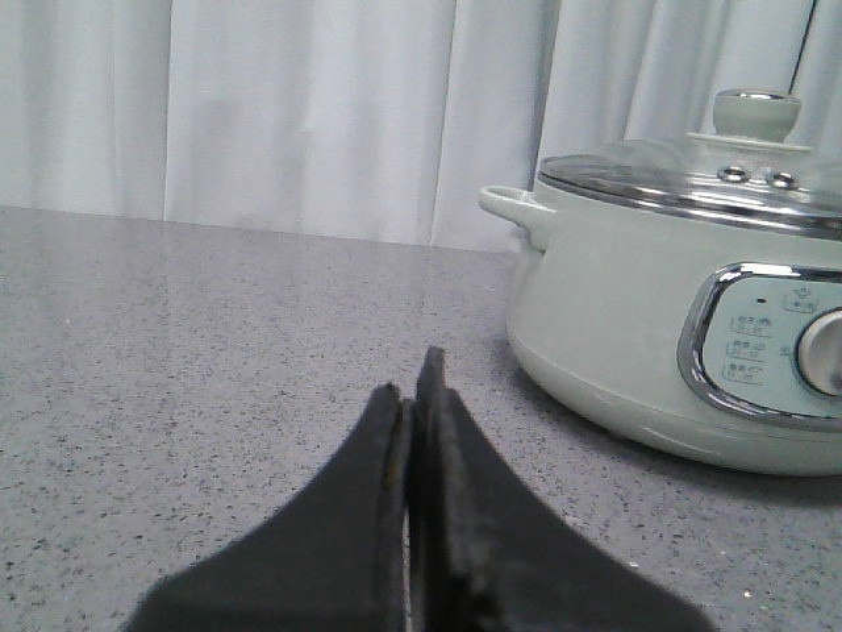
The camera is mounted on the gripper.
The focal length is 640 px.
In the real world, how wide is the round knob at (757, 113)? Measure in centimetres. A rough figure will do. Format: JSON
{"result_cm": 3}
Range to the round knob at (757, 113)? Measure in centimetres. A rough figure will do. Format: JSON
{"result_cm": 37}
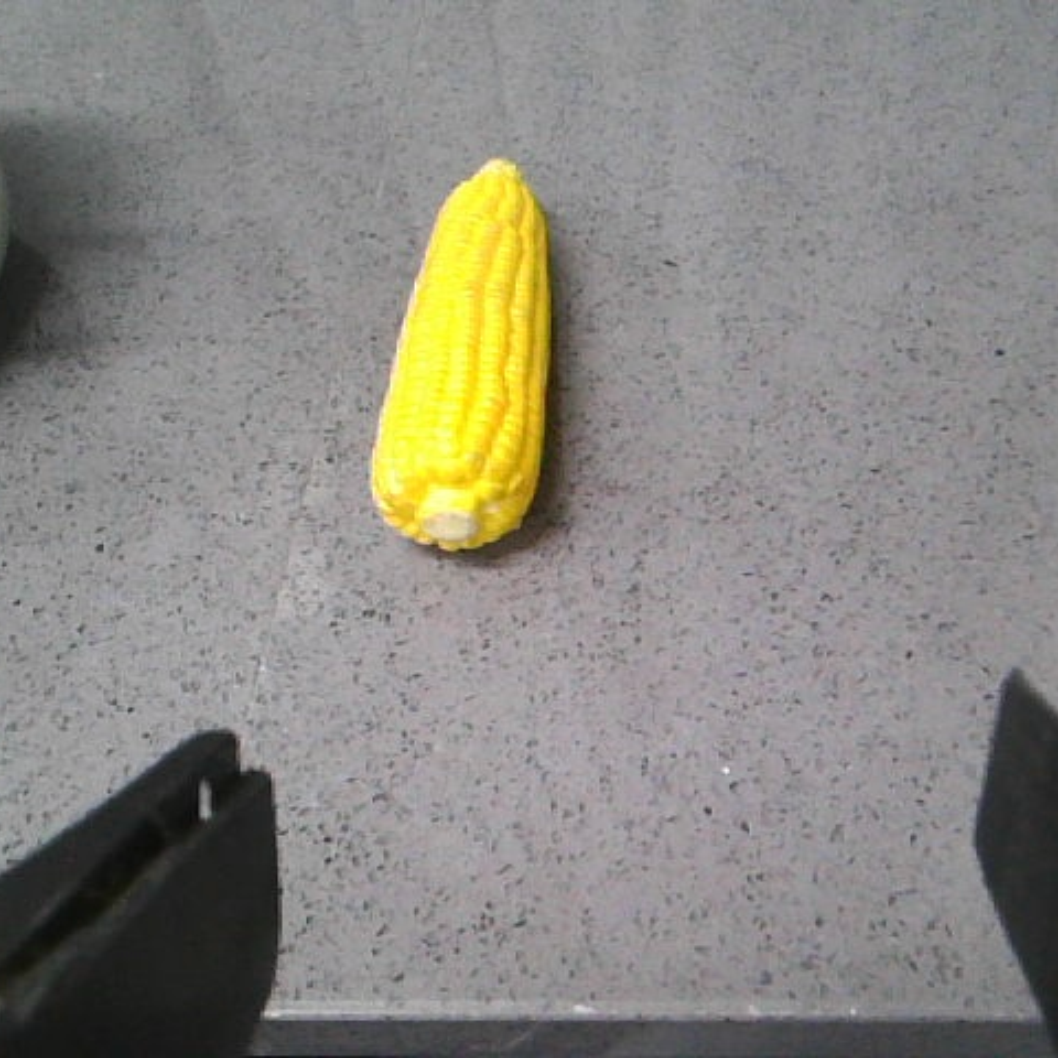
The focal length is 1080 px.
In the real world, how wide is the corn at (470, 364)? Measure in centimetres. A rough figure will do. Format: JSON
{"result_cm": 5}
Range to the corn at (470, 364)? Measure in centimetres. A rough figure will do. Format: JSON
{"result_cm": 33}
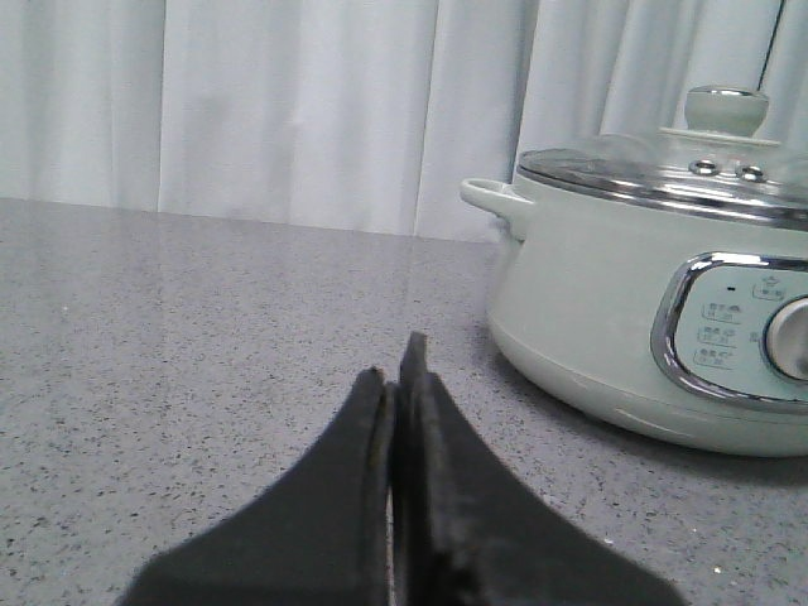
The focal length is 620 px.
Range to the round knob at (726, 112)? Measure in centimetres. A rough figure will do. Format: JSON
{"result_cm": 37}
